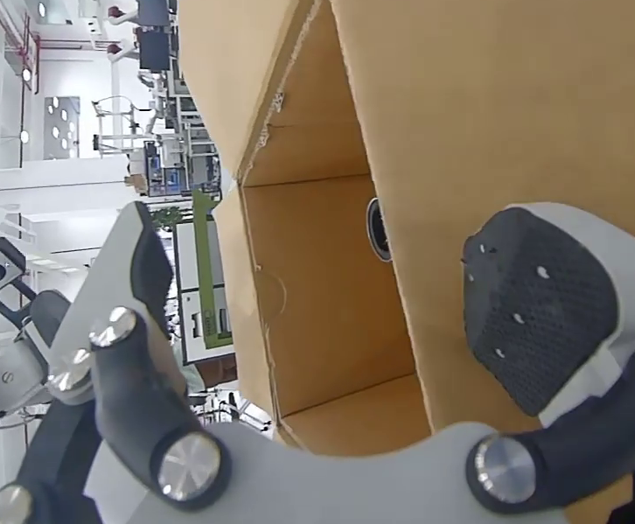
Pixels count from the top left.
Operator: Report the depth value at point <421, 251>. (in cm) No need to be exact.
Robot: 12 centimeters
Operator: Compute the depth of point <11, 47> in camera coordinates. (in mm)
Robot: 6105 millimeters
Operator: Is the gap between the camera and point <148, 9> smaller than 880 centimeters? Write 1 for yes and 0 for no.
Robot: 1
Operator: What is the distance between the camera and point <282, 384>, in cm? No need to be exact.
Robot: 41 centimeters
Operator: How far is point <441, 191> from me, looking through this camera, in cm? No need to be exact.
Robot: 12 centimeters
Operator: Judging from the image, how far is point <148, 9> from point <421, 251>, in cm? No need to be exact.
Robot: 468 centimeters
